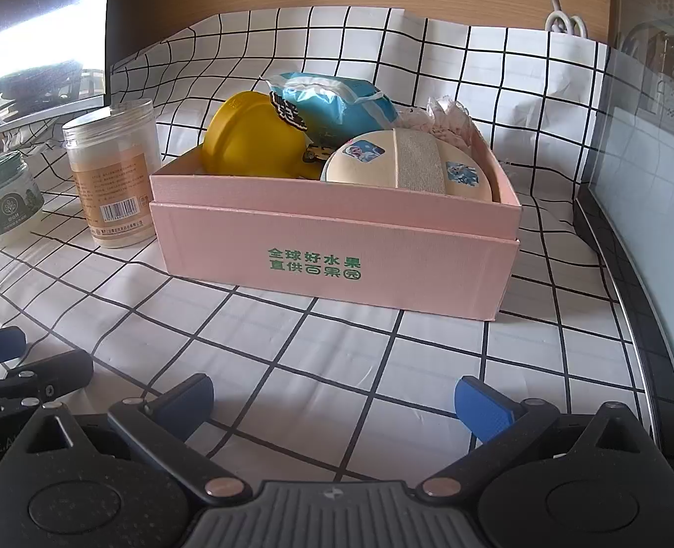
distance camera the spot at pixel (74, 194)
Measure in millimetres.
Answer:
Approximately 350mm.
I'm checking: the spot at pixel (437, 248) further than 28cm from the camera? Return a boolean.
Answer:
False
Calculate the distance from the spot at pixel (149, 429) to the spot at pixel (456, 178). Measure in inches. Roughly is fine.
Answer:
Approximately 7in.
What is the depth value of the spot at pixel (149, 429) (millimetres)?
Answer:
Approximately 70mm.
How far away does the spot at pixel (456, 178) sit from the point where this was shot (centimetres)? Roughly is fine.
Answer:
Approximately 19cm.
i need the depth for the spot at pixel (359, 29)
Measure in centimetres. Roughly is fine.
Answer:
Approximately 33cm.
